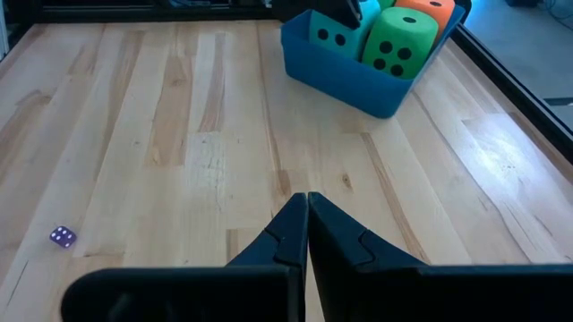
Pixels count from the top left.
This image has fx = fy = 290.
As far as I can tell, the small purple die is 25 cm from the camera.
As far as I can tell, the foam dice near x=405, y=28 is 37 cm from the camera.
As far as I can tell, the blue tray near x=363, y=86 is 35 cm from the camera.
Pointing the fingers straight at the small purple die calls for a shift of 20 cm left and 9 cm down.
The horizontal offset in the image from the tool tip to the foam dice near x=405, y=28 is 14 cm right.
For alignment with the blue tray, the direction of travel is right.
